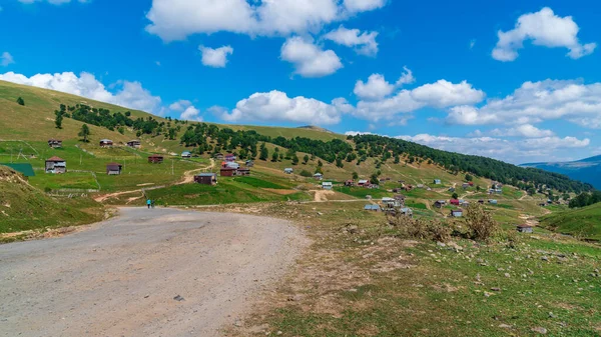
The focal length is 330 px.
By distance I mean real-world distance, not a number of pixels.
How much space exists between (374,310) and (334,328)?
2.66 meters

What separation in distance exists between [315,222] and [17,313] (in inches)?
1543

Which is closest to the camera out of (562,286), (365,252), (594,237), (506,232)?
(562,286)

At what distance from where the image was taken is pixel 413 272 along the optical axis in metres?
20.6

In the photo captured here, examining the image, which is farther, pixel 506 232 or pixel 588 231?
pixel 588 231

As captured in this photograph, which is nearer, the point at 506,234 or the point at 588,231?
the point at 506,234

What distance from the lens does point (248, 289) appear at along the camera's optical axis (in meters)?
18.7

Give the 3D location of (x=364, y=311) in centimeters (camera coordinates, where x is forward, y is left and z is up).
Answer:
(1524, -293, -660)

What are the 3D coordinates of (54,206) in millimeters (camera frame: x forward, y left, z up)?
(43625, 32422, -5019)

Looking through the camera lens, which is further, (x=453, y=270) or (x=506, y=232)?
(x=506, y=232)

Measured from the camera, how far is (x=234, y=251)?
28.1 meters

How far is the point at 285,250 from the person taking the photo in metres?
29.3

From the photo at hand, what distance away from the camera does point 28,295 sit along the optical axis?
56.6ft

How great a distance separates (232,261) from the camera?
24.7 m

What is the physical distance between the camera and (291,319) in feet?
47.7

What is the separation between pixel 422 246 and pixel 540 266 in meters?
7.59

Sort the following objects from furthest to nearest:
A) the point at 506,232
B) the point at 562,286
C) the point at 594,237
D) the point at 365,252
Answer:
the point at 594,237
the point at 506,232
the point at 365,252
the point at 562,286

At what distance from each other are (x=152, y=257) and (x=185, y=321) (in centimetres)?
1298

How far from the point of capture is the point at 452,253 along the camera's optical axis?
2466 centimetres

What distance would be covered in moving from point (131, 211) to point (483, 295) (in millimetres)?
60118

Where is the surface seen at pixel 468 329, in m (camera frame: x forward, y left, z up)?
(13.09, -6.64, -6.38)

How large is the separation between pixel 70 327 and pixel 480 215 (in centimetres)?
3076

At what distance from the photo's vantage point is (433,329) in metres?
13.2
